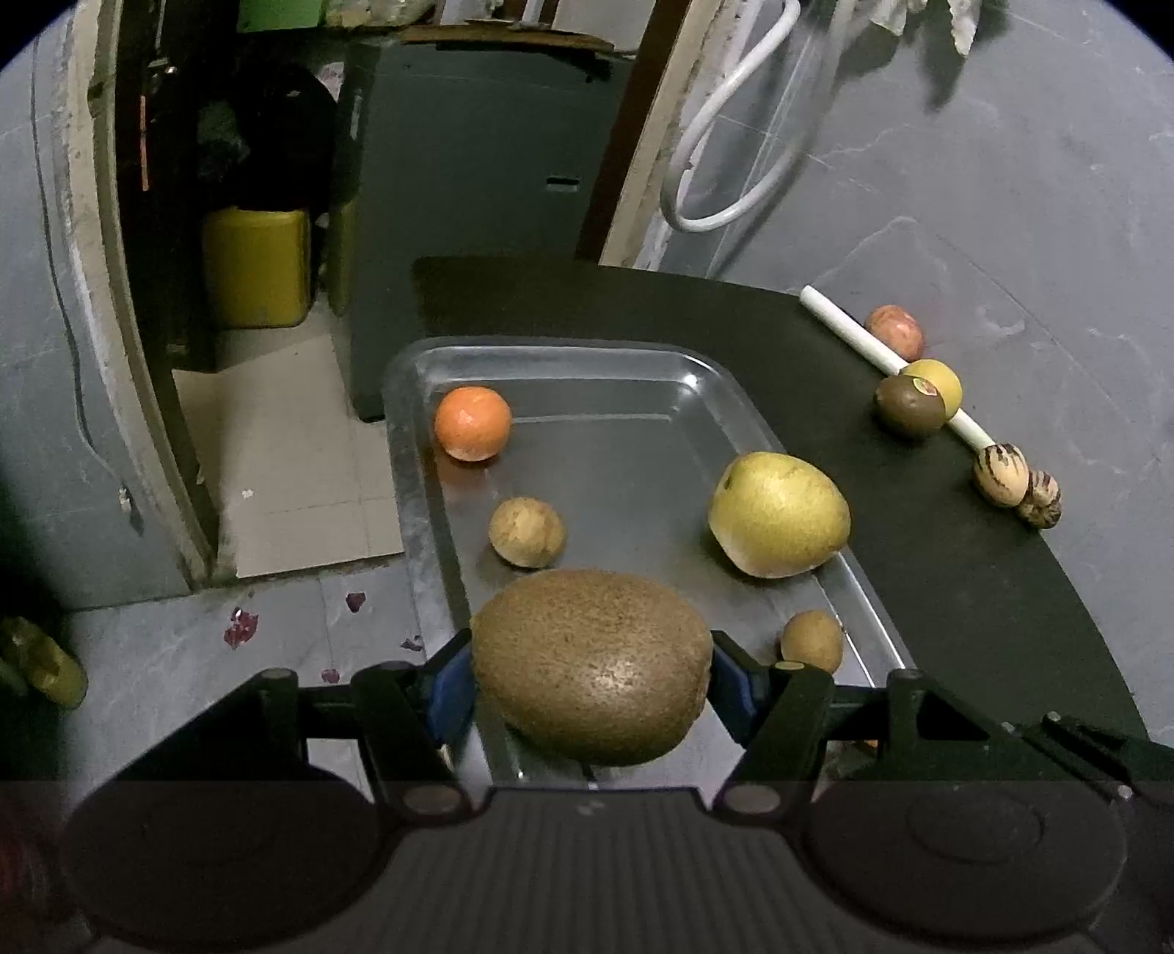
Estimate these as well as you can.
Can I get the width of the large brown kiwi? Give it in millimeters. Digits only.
60
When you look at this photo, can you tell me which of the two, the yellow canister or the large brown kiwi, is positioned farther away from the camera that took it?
yellow canister
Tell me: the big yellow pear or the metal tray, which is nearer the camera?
big yellow pear
